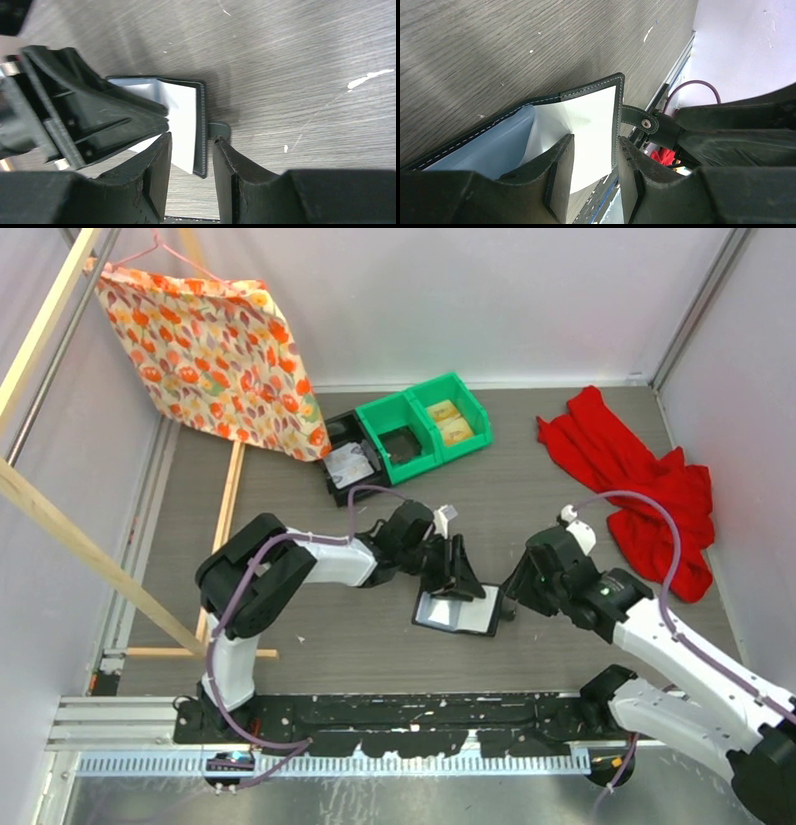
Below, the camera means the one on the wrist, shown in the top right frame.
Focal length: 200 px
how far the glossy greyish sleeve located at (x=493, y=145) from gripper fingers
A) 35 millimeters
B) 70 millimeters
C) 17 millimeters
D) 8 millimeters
B) 70 millimeters
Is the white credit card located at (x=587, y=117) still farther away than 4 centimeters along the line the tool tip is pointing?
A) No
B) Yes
A) No
